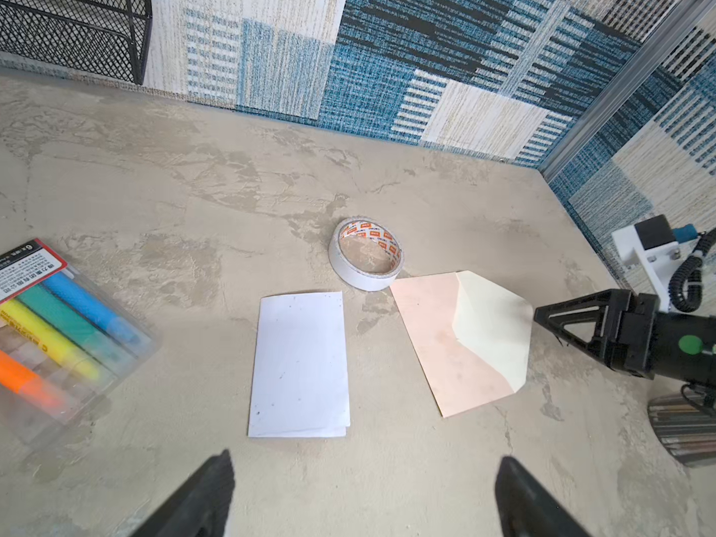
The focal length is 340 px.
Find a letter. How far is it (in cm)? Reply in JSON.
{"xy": [299, 365], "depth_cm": 30.8}
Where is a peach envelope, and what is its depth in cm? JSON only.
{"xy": [451, 358], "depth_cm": 39.3}
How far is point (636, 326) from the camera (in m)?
0.299
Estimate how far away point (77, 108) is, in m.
0.399
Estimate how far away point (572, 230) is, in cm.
67.0
